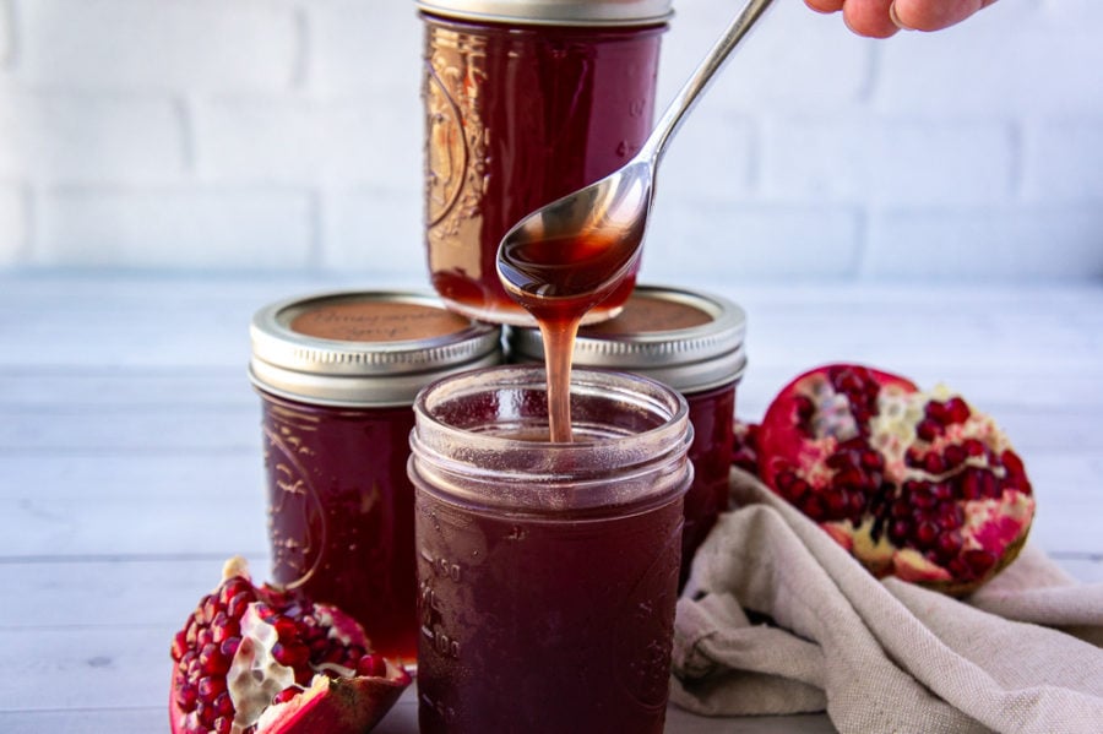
[request] Going by actual dimensions, which is the bigger object here, the jar rim at (542, 468) or the jar filled with red syrup at (353, 442)?
[reply] the jar filled with red syrup
[request] In the real world, how long is the gold jar lid at (364, 347)? Give it in meters. Roughly is fine.
[reply] approximately 0.07 m
[request] Need the pomegranate half at (897, 474)'s length. Give it in meters. Roughly is fine.
[reply] approximately 0.09 m
[request] Tell me the distance from the camera to the jar rim at (542, 468). Give it in meters. Roughly is fine.
[reply] approximately 0.51 m
